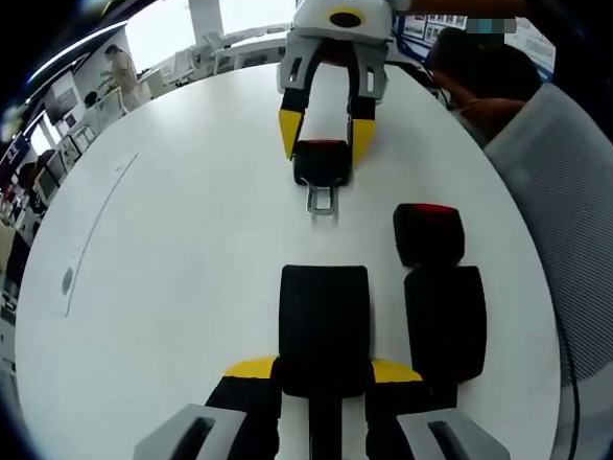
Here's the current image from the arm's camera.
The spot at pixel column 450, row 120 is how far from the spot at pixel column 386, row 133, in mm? Around 163 mm.
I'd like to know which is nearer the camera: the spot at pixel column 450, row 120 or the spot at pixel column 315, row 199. The spot at pixel column 315, row 199.
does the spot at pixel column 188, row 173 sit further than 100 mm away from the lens Yep.
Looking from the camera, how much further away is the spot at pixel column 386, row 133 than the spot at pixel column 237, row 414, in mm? Around 205 mm.
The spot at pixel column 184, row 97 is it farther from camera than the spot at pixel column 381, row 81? Yep.
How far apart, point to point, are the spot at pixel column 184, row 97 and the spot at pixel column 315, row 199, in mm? Around 502 mm.
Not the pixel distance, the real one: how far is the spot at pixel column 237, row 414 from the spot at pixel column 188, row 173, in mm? Around 256 mm.
